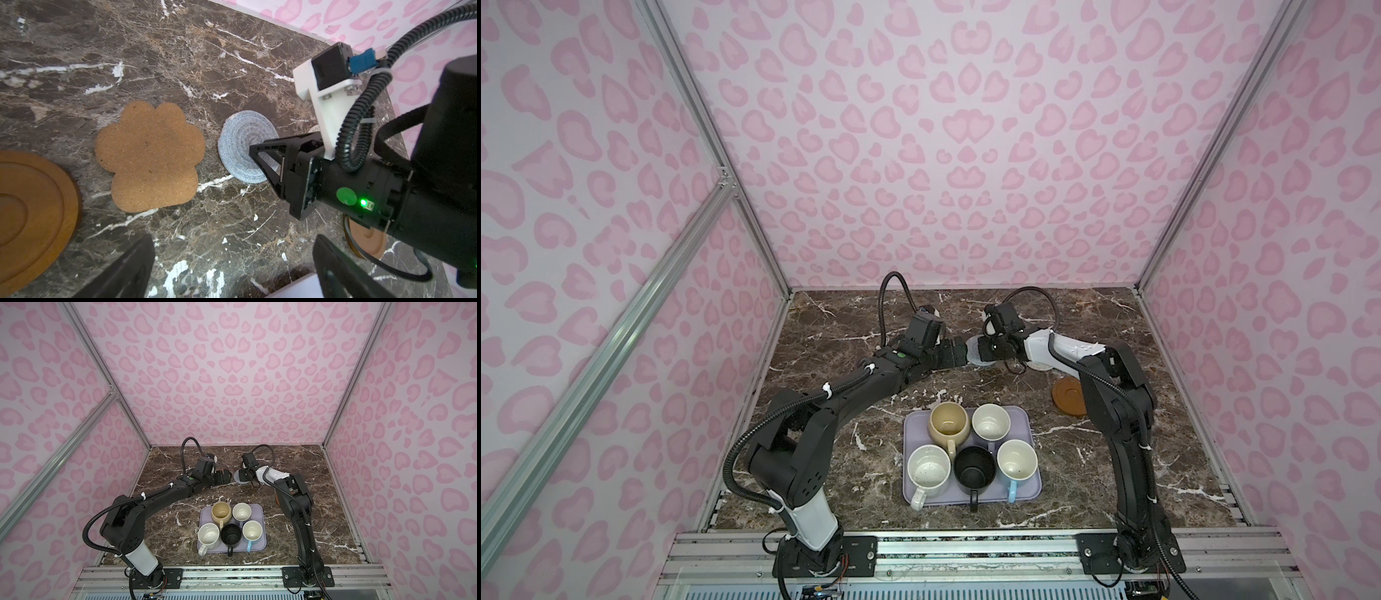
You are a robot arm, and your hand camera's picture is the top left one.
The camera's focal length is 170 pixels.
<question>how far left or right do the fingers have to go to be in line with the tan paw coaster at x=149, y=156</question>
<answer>Left: 9.3 centimetres.</answer>
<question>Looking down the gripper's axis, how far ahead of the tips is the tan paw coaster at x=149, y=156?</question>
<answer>~10.8 centimetres.</answer>
